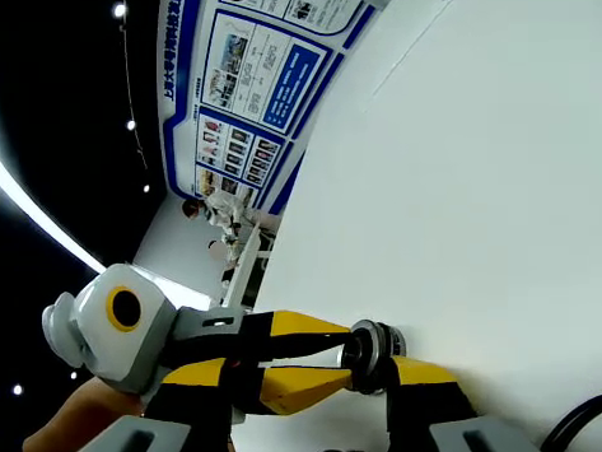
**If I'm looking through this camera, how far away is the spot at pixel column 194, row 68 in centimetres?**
Roughly 218 centimetres.

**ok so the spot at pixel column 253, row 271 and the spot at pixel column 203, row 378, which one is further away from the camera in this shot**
the spot at pixel column 253, row 271

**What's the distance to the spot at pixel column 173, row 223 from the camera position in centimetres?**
I'd say 419 centimetres.

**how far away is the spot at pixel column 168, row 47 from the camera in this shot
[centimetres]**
The depth is 198 centimetres.

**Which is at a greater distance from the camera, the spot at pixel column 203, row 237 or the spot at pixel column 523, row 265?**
the spot at pixel column 203, row 237

